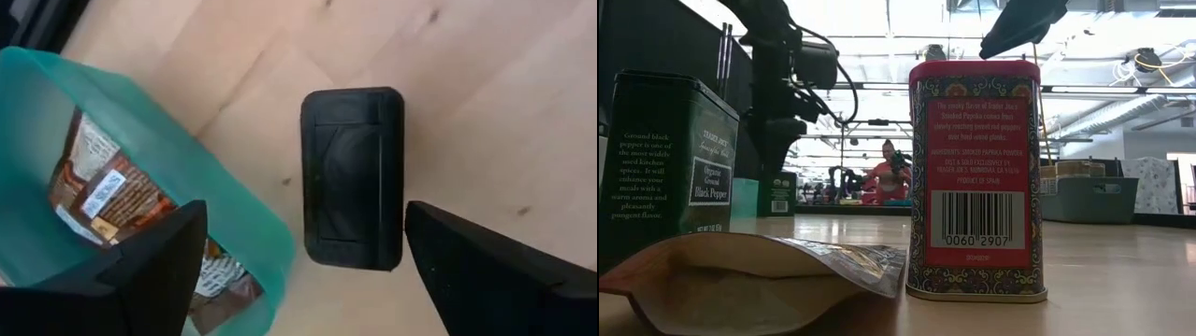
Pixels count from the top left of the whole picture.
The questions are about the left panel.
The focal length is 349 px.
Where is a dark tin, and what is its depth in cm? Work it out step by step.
Position in the image: (350, 177)
Opposite edges: (352, 89), (352, 267)
Size in pixels = 267 − 89 = 178 px
Physical size ≈ 5.4 cm
Distance from the camera = focal length × physical size ÷ size in pixels = 349 × 5.4 ÷ 178 = 10.6 cm
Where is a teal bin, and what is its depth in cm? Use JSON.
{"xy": [24, 104], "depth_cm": 18.6}
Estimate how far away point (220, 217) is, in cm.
16.1
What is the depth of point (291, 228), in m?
0.202
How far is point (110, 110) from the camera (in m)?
0.171
